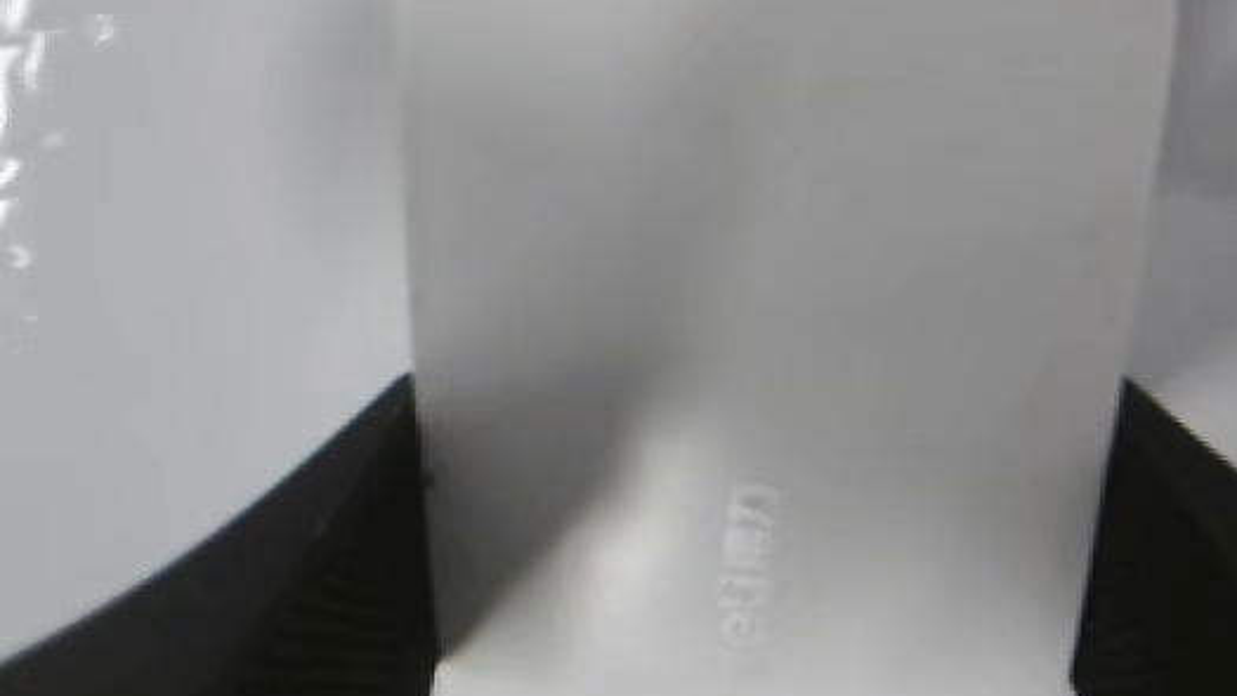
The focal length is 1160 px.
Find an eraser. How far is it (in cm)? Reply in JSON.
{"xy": [780, 147], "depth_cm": 9.8}
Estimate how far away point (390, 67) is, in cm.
13.1
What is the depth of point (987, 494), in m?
0.11
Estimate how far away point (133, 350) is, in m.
0.15
